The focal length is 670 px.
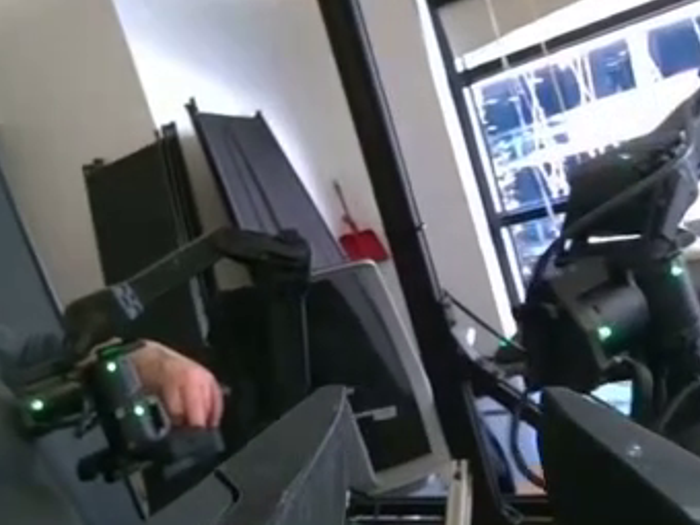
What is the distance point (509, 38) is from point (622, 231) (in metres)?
3.367

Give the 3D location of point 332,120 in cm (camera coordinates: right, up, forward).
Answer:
(-9.7, 86.5, 416.1)

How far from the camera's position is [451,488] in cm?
74.2

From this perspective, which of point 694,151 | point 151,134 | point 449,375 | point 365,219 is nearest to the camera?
point 694,151

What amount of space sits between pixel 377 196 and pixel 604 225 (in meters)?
0.314

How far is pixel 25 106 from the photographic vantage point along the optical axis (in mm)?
3441

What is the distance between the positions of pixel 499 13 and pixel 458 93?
460 mm

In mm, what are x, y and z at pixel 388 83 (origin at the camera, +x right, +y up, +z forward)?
(220, 988, 3750)

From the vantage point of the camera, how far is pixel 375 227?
401.0 centimetres

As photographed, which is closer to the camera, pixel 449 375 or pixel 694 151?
pixel 694 151

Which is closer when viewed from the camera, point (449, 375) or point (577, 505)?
point (577, 505)

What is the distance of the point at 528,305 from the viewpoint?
43.9 cm

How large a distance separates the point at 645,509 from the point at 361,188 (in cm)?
407.5

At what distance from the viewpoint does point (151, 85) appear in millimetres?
3155

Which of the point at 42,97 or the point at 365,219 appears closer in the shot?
the point at 42,97

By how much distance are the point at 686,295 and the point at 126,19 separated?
3183mm

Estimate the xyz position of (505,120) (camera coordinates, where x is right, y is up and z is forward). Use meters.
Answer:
(0.854, 0.771, 3.638)

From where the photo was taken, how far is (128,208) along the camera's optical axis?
3.169 metres

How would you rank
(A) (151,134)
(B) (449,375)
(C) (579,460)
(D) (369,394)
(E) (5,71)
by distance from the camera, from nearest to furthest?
(C) (579,460) < (B) (449,375) < (D) (369,394) < (A) (151,134) < (E) (5,71)

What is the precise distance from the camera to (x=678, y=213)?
42.7 centimetres

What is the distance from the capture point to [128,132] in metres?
3.207

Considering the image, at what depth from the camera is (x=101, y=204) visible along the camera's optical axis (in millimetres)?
3294

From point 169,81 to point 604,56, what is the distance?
6.991ft
